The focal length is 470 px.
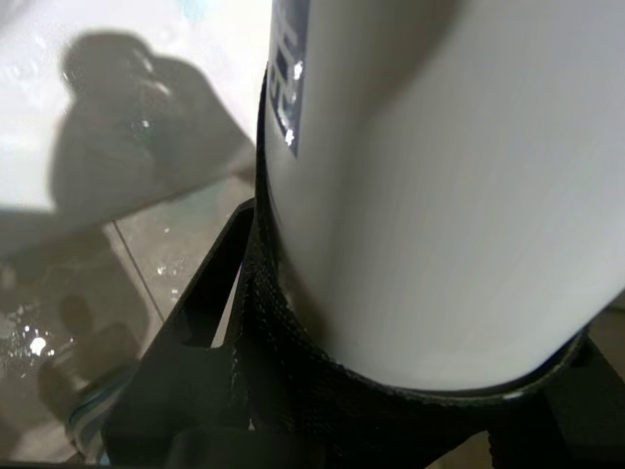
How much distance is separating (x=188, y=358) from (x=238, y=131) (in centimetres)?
13.9

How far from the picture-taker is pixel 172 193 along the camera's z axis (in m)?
0.190

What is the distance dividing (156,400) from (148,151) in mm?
129

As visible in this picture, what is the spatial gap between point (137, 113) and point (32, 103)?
34 mm

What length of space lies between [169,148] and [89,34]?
0.155 ft

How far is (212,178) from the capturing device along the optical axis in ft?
0.647

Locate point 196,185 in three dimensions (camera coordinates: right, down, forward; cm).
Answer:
(-4.8, -2.0, 19.5)

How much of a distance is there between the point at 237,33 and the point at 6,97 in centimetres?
9.2

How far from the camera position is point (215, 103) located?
0.640 feet

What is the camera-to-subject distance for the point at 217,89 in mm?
195

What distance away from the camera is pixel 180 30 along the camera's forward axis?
18.5 centimetres

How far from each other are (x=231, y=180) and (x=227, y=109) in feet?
0.099

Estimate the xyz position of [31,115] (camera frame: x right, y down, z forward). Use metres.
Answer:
(-0.095, -0.040, 0.158)

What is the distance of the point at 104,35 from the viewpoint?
0.556 ft

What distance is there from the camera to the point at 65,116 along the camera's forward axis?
16.4 centimetres

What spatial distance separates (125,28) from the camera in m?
0.173

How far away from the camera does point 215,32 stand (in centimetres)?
19.4

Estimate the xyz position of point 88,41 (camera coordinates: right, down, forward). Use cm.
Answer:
(-8.0, -6.8, 16.6)
